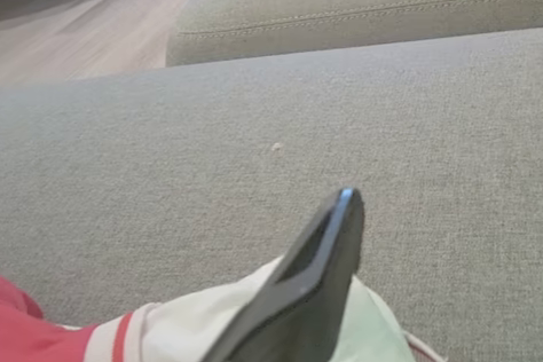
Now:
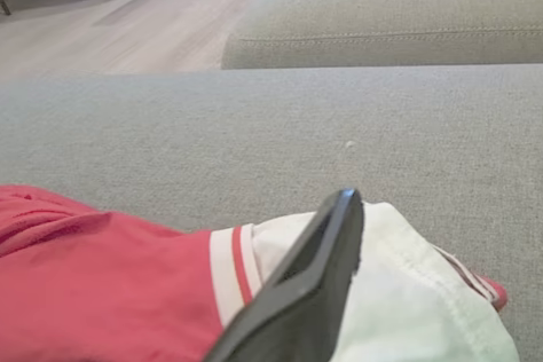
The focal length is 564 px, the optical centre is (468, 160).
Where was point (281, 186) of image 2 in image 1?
[188, 207]
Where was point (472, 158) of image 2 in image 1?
[423, 153]
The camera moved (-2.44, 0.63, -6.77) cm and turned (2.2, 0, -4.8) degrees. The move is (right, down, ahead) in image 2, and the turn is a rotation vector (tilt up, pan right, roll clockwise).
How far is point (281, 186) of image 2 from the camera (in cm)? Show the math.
Match in image 1: (188, 207)
Lens distortion: small
Corrected for the turn = (188, 207) rotated by (-2.2, 0, 4.8) degrees = (183, 205)
Parallax in x = 183 - 281 = -98 px
Pixels from centre = 183 - 468 = -285 px
Depth = (focal length × move right - pixels from centre × move ahead) / parallax = (564 × (-2.44) - (-285) × (-6.77)) / (-98) = (-1376.16 - 1929.45) / (-98) = -3305.61 / (-98) = 33.7 cm
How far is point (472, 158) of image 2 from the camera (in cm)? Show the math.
Match in image 1: (423, 153)
Lens distortion: small
Corrected for the turn = (423, 153) rotated by (-2.2, 0, 4.8) degrees = (423, 171)
Parallax in x = 423 - 472 = -49 px
Pixels from centre = 423 - 468 = -45 px
Depth = (focal length × move right - pixels from centre × move ahead) / parallax = (564 × (-2.44) - (-45) × (-6.77)) / (-49) = (-1376.16 - 304.65) / (-49) = -1680.81 / (-49) = 34.3 cm
